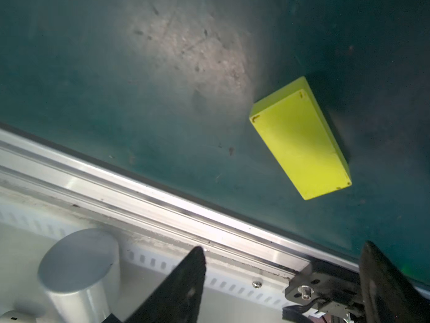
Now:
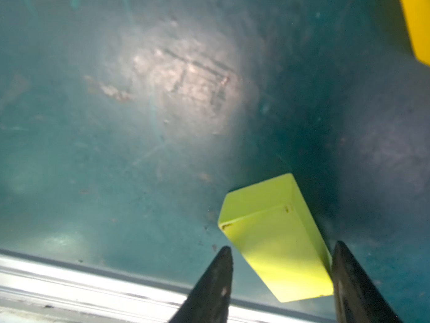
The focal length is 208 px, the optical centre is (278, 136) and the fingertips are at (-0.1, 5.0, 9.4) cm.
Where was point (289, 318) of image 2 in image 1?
[284, 238]
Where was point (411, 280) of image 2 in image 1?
[391, 202]
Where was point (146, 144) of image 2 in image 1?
[192, 38]
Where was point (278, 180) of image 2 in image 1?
[294, 82]
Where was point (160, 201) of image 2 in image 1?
[193, 98]
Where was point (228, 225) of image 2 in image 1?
[257, 117]
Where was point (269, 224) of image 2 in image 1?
[289, 111]
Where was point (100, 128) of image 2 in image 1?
[155, 18]
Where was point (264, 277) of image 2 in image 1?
[284, 165]
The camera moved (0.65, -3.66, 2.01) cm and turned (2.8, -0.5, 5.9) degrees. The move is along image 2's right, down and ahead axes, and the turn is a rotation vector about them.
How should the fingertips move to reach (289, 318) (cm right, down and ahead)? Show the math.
In image 1: (284, 238)
Lens distortion: small
With the camera's turn undone = (284, 238) rotated by (-2.8, 0.5, -5.9) degrees = (297, 250)
Disparity in y = 250 − 318 = -68 px
Pixels from centre = 250 − 136 = 114 px
Depth = (focal length × move down − pixels from centre × move ahead) ÷ disparity = (208 × (-3.66) − 114 × 2.01) ÷ (-68) = (-761.28 − 229.14) ÷ (-68) = -990.42 ÷ (-68) = 14.6 cm
Right of the camera ≈ 0.8 cm
Down from the camera ≈ 11.9 cm
Offset = (right, down, depth) − fingertips = (0.8, 11.9, 14.6) − (-0.1, 5.0, 9.4) = (0.9, 6.9, 5.2) cm
Between the fingers? no
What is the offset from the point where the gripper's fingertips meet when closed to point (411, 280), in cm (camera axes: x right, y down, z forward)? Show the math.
In image 1: (391, 202)
Lens distortion: small
With the camera's turn undone = (391, 202) rotated by (-2.8, 0.5, -5.9) degrees = (402, 201)
Disparity in y = 201 − 280 = -79 px
Pixels from centre = 201 − 136 = 65 px
Depth = (focal length × move down − pixels from centre × move ahead) ÷ disparity = (208 × (-3.66) − 65 × 2.01) ÷ (-79) = (-761.28 − 130.65) ÷ (-79) = -891.93 ÷ (-79) = 11.3 cm
Right of the camera ≈ 7.2 cm
Down from the camera ≈ 7.3 cm
Offset = (right, down, depth) − fingertips = (7.2, 7.3, 11.3) − (-0.1, 5.0, 9.4) = (7.3, 2.3, 1.9) cm
Between the fingers? no
